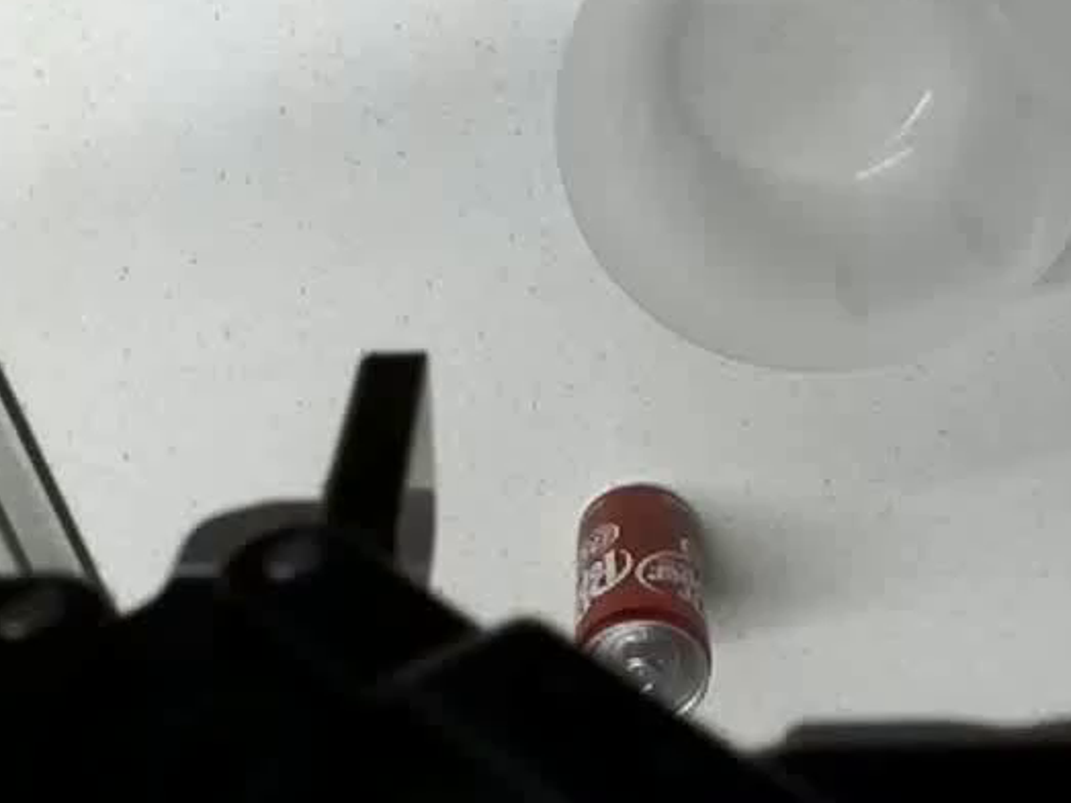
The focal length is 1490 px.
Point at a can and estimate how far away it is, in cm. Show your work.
Pixel: (641, 558)
Edges: (576, 597), (703, 597)
Size in the image = 703 - 576 = 127 px
Real size ≈ 5.3 cm
Distance from the camera = focal length * real size / size in the image = 1490 * 5.3 / 127 = 62.2 cm
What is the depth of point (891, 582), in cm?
71.0
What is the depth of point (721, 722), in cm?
74.5
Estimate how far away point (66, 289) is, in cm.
66.4
